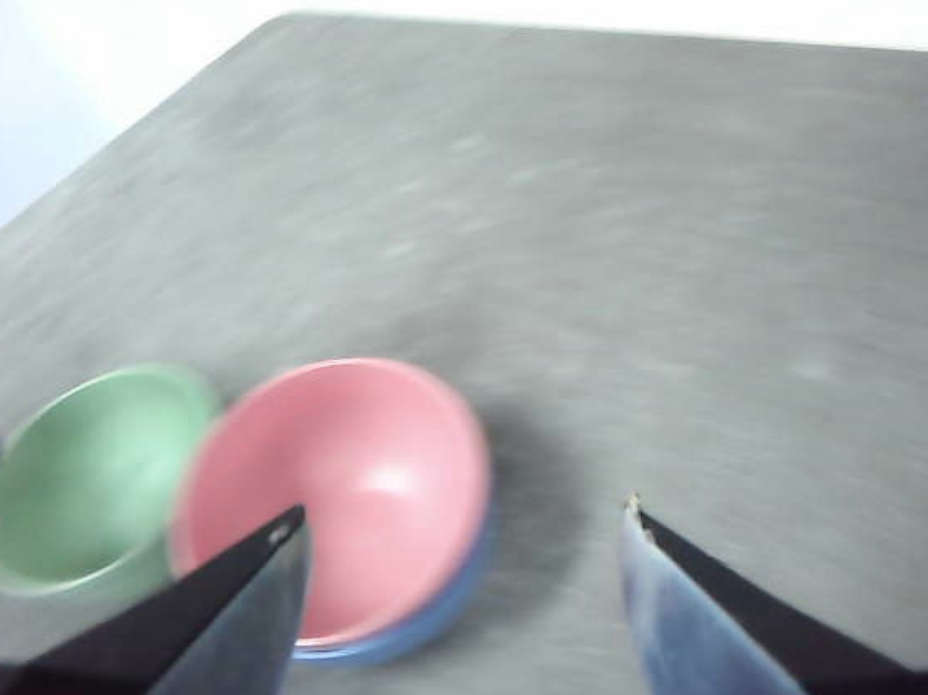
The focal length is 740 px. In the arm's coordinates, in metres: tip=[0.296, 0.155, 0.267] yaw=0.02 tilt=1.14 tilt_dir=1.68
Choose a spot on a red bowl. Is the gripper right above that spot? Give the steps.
Red bowl: at (365, 441)
Going straight down, the gripper lands: below the picture
Gap right in the picture ≈ -0.098 m
Gap up in the picture ≈ 0.199 m
Picture right, in the arm's axes = (cos(yaw), sin(yaw)) = (cos(0.02), sin(0.02)) = (1.000, 0.020)
Picture up, in the arm's axes = (-sin(yaw), cos(yaw)) = (-0.020, 1.000)
Move = gap right · picture right + gap up · picture up = -0.098 · (1.000, 0.020) + 0.199 · (-0.020, 1.000) = (-0.102, 0.197) m
Goal = tip + move = (0.296, 0.155) + (-0.102, 0.197) = (0.194, 0.352) m
Distance to move = √((-0.102)² + 0.197²) = 0.222 m
Lined up (within 0.02 m)? 0.222 ≥ 0.02, so no
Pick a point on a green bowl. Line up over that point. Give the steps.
Green bowl: at (73, 510)
Going straight down, the gripper lands: below the picture
Gap right in the picture ≈ -0.292 m
Gap up in the picture ≈ 0.190 m
Picture right, in the arm's axes = (cos(yaw), sin(yaw)) = (cos(0.02), sin(0.02)) = (1.000, 0.020)
Picture up, in the arm's axes = (-sin(yaw), cos(yaw)) = (-0.020, 1.000)
Move = gap right · picture right + gap up · picture up = -0.292 · (1.000, 0.020) + 0.190 · (-0.020, 1.000) = (-0.296, 0.184) m
Goal = tip + move = (0.296, 0.155) + (-0.296, 0.184) = (0.000, 0.339) m
Distance to move = √((-0.296)² + 0.184²) = 0.349 m
Already lined up (within 0.02 m)? 0.349 ≥ 0.02, so no
